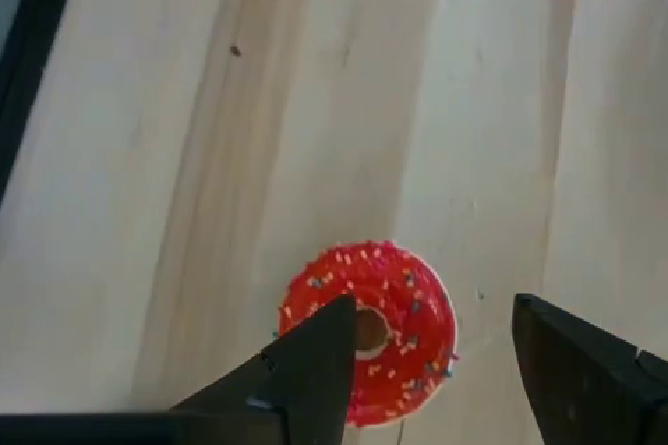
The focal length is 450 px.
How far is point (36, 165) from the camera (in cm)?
16.0
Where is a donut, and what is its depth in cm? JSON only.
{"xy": [373, 271], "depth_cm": 11.8}
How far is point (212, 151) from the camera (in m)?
0.15
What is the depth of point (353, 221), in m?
0.14
